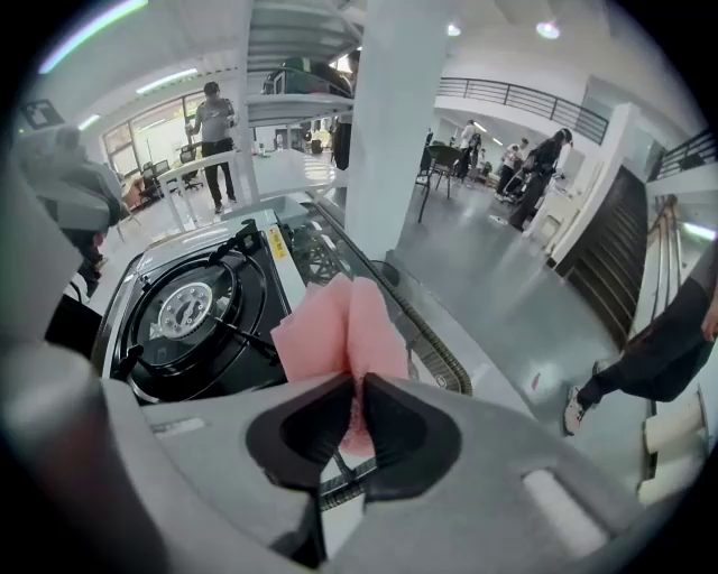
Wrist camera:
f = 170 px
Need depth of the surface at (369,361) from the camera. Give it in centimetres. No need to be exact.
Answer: 11 centimetres.
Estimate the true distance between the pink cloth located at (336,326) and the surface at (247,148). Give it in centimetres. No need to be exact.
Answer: 78 centimetres.
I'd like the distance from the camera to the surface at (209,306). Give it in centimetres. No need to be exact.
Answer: 13 centimetres.
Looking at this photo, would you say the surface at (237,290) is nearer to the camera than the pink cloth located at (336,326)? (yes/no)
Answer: No.
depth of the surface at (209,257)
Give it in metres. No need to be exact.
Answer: 0.15 metres.
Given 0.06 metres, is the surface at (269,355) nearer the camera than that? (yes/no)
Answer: No.
